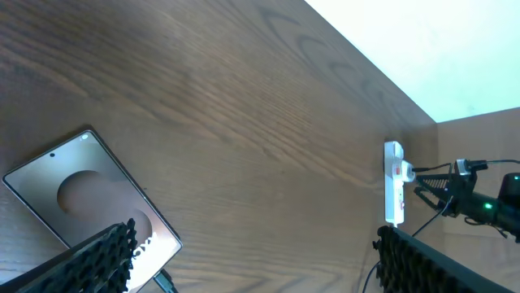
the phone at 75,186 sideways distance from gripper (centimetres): 17.6 to the left
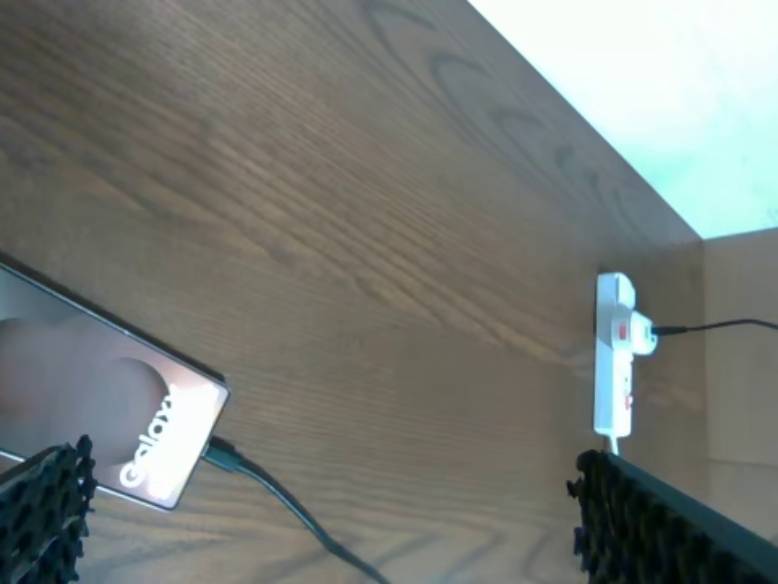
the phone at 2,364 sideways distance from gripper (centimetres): 16.4 to the left
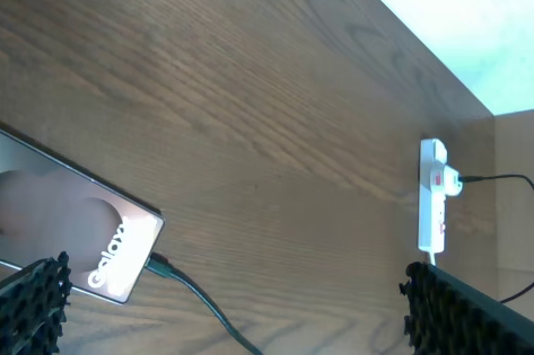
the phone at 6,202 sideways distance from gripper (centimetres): 16.4 to the left
